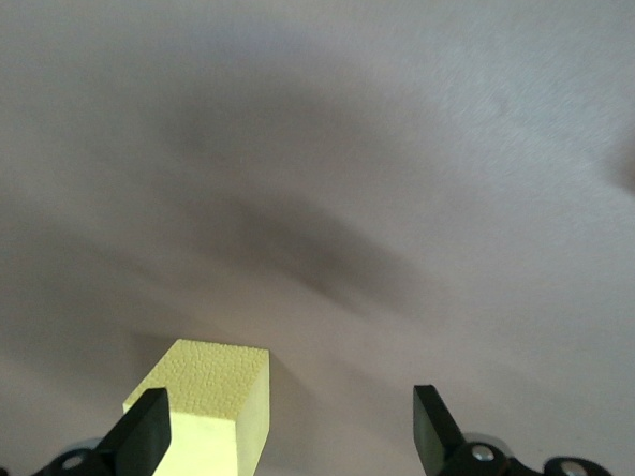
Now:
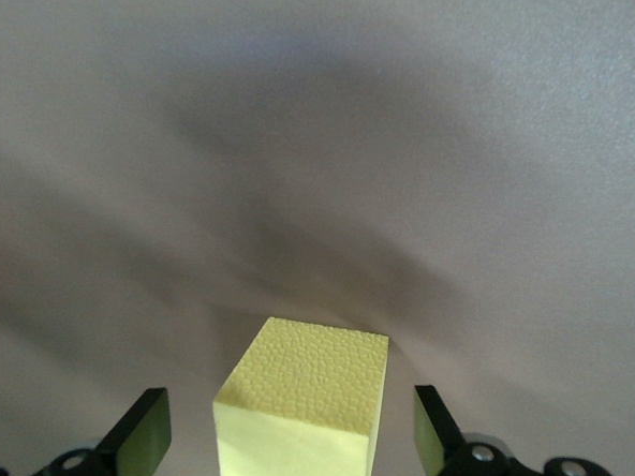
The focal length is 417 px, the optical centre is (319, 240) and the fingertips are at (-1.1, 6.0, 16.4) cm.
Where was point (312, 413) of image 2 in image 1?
[197, 408]
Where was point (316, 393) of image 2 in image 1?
[203, 394]
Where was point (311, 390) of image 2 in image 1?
[200, 392]
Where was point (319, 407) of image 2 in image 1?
[203, 403]
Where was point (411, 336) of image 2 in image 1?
[286, 349]
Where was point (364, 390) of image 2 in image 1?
[239, 390]
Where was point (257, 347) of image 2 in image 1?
[164, 363]
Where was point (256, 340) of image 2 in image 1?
[164, 357]
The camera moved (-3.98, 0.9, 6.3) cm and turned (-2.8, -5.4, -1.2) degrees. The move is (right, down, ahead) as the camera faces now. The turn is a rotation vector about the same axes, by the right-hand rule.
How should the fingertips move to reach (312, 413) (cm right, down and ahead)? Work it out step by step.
In image 1: (197, 408)
Lens distortion: small
With the camera's turn undone = (197, 408) rotated by (2.8, 5.4, 1.2) degrees = (237, 379)
Shift in x = 237 - 312 = -75 px
Pixels from centre = 237 - 319 = -82 px
Depth = (focal length · move right - pixels from centre · move ahead) / shift = (417 · (-3.98) - (-82) · 6.3) / (-75) = (-1659.66 - (-516.6)) / (-75) = -1143.06 / (-75) = 15.2 cm
Right of the camera = (x - centre x) · depth / focal length = (312 - 319) · 15.2 / 417 = -0.3 cm
Down from the camera = (y - centre y) · depth / focal length = (413 - 240) · 15.2 / 417 = 6.3 cm
Offset = (right, down, depth) - fingertips = (-0.3, 6.3, 15.2) - (-1.1, 6.0, 16.4) = (0.8, 0.3, -1.2) cm
Between the fingers? yes
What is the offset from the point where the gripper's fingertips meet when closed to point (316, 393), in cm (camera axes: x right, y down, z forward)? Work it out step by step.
In image 1: (203, 394)
Lens distortion: small
With the camera's turn undone = (203, 394) rotated by (2.8, 5.4, 1.2) degrees = (243, 366)
Shift in x = 243 - 316 = -73 px
Pixels from centre = 243 - 319 = -76 px
Depth = (focal length · move right - pixels from centre · move ahead) / shift = (417 · (-3.98) - (-76) · 6.3) / (-73) = (-1659.66 - (-478.8)) / (-73) = -1180.86 / (-73) = 16.2 cm
Right of the camera = (x - centre x) · depth / focal length = (316 - 319) · 16.2 / 417 = -0.1 cm
Down from the camera = (y - centre y) · depth / focal length = (393 - 240) · 16.2 / 417 = 5.9 cm
Offset = (right, down, depth) - fingertips = (-0.1, 5.9, 16.2) - (-1.1, 6.0, 16.4) = (1.0, -0.1, -0.2) cm
Between the fingers? yes
